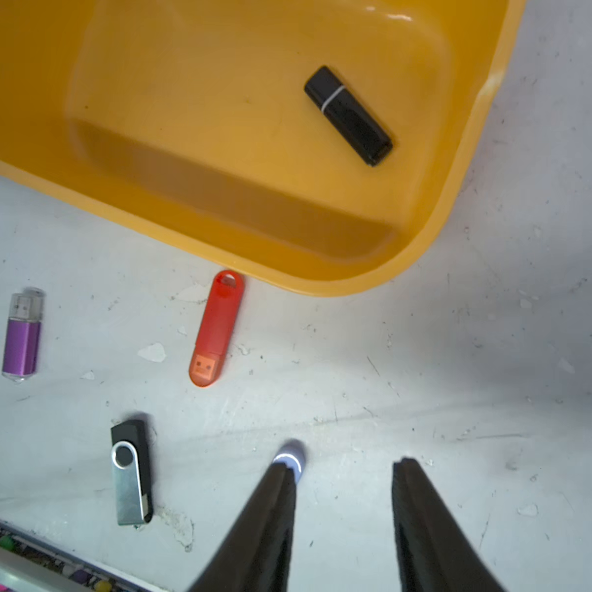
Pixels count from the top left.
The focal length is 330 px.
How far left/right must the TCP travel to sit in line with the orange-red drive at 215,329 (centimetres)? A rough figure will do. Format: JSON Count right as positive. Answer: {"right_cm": -7}
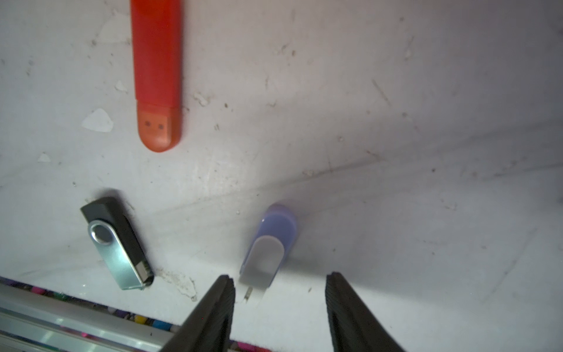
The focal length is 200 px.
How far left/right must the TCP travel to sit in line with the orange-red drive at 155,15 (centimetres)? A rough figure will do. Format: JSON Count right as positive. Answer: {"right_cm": -5}
